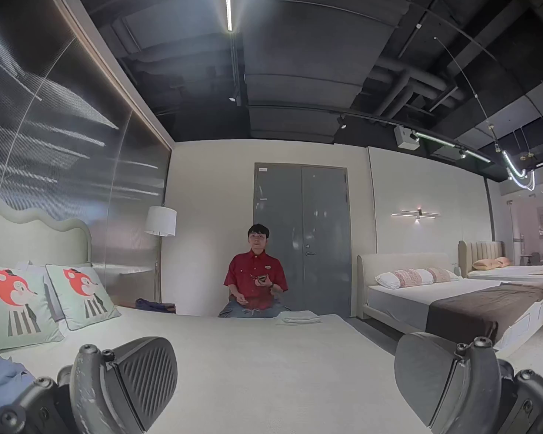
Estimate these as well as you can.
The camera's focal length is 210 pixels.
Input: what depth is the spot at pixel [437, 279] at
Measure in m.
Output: 2.25 m
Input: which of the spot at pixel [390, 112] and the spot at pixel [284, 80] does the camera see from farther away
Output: the spot at pixel [390, 112]
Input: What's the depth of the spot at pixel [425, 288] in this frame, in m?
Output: 1.92 m
